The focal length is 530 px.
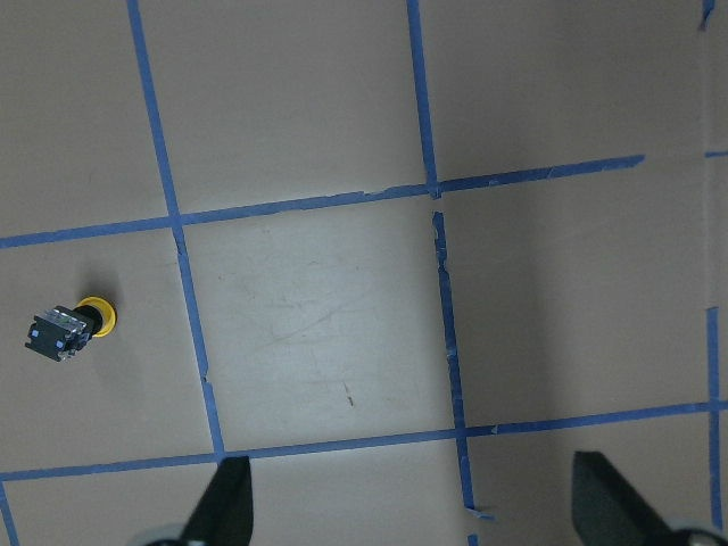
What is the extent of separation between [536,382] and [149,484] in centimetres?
40.2

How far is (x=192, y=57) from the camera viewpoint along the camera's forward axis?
463 mm

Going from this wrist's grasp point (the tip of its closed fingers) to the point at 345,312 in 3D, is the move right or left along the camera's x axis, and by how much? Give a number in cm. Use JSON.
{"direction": "left", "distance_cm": 3.3}

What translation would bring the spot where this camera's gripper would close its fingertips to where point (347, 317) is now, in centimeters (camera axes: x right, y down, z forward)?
(-3.1, -1.7, 34.0)

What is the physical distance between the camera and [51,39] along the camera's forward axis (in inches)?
18.28

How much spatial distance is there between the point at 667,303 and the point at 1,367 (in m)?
0.645

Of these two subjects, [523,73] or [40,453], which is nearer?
[523,73]

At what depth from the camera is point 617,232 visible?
47.5 centimetres

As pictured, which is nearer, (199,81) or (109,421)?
(199,81)

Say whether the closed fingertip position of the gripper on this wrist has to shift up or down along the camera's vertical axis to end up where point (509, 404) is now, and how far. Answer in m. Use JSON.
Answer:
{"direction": "down", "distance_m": 0.067}

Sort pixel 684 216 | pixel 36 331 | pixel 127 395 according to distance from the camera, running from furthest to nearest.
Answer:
pixel 127 395 → pixel 684 216 → pixel 36 331

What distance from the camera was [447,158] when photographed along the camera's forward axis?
470mm

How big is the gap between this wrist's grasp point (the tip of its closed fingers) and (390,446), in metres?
0.379

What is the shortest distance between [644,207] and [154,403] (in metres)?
0.499

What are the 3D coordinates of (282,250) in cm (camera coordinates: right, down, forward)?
(-7.9, -2.3, 49.1)

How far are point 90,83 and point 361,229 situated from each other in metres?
0.274

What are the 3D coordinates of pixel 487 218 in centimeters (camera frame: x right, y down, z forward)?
(10.9, -5.1, 47.8)

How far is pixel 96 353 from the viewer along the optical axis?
0.517m

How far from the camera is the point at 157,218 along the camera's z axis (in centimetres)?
49.1

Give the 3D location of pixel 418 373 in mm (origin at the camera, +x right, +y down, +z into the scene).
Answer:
(49, 95, 508)

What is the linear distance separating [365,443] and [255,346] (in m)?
0.145

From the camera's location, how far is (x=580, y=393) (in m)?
0.504

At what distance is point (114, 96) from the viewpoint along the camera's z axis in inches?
18.56

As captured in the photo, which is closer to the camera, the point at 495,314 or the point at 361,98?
the point at 361,98

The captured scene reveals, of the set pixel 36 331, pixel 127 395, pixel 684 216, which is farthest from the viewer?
pixel 127 395

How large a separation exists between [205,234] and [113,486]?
283 millimetres

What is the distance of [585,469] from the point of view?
5.34 inches
